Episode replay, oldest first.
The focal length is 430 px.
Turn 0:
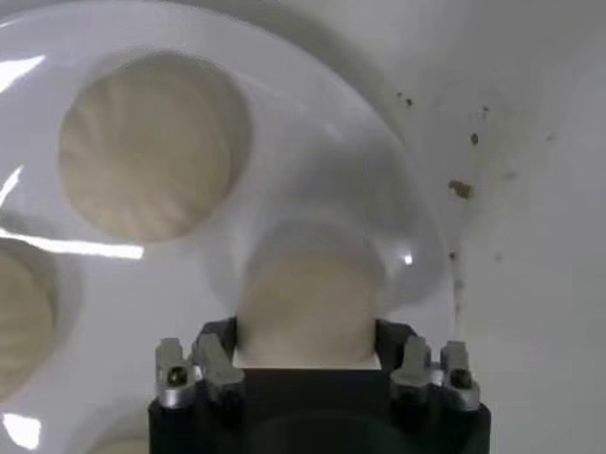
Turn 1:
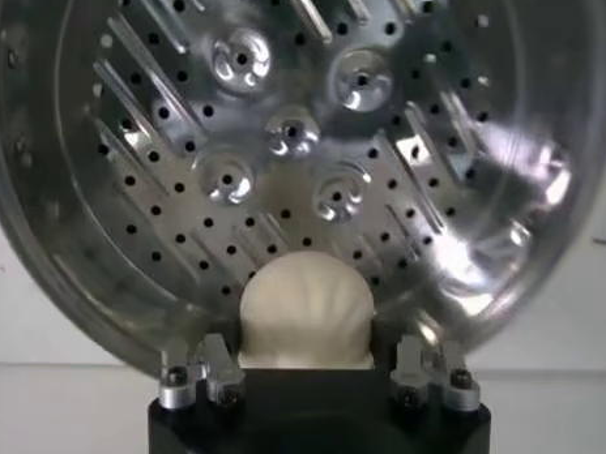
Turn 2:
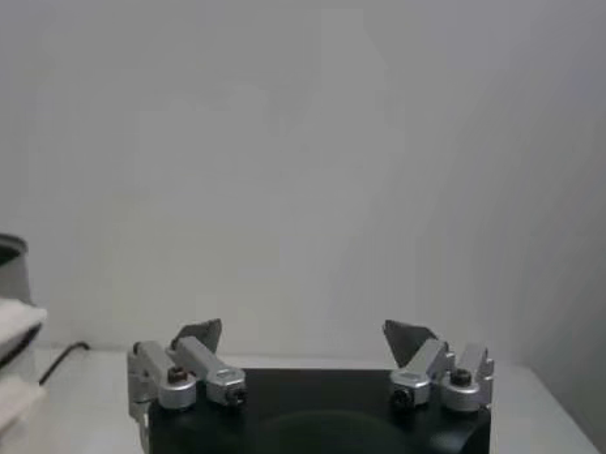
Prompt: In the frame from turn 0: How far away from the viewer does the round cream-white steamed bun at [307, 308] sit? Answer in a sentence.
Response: The distance between the lens and the round cream-white steamed bun at [307, 308] is 222 millimeters.

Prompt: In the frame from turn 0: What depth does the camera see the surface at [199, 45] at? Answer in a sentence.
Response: The surface at [199, 45] has a depth from the camera of 198 millimeters.

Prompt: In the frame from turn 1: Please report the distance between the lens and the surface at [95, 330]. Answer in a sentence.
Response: The camera sees the surface at [95, 330] at a depth of 224 millimeters.

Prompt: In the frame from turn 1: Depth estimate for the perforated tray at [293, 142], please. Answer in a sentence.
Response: The z-distance from the camera to the perforated tray at [293, 142] is 270 millimeters.

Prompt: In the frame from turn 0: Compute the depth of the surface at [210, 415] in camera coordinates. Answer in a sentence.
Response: The photo places the surface at [210, 415] at a depth of 140 millimeters.

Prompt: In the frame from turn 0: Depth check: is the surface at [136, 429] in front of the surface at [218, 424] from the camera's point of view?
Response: No

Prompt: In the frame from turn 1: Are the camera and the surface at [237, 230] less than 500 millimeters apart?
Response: Yes

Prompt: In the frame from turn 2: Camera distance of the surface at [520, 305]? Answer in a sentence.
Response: The depth of the surface at [520, 305] is 561 millimeters.

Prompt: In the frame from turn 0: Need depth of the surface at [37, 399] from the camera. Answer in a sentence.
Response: The surface at [37, 399] sits 222 millimeters from the camera.

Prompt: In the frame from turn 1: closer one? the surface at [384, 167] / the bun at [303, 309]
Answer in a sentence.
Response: Weighing the surface at [384, 167] against the bun at [303, 309] for camera distance, the nearer is the bun at [303, 309].

